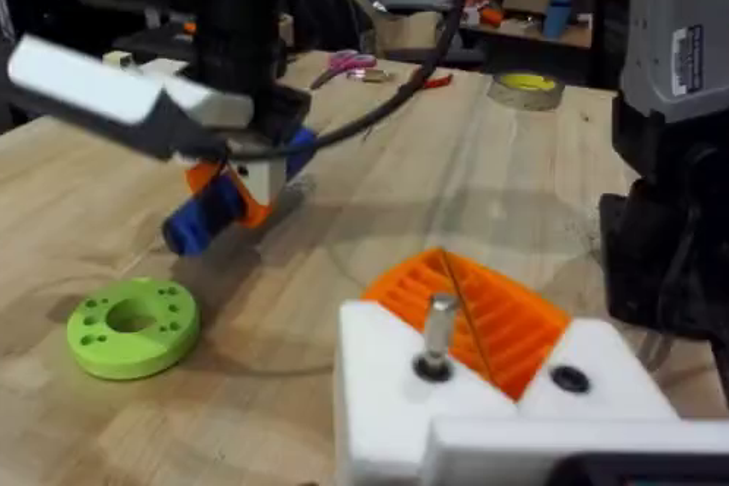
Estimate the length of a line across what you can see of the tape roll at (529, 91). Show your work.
Real size ≈ 10.5 cm
Edges: (489, 92), (562, 92)
Size in the image = 562 − 489 = 73 px
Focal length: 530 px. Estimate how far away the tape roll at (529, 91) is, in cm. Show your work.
Distance = focal length × real size / size in the image = 530 × 10.5 / 73 = 76.2 cm
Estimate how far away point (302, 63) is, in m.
0.943
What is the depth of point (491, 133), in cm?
70.5
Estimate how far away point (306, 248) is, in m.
0.484
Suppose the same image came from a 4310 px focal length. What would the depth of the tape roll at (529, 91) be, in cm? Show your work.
Distance = focal length × real size / size in the image = 4310 × 10.5 / 73 = 619.9 cm
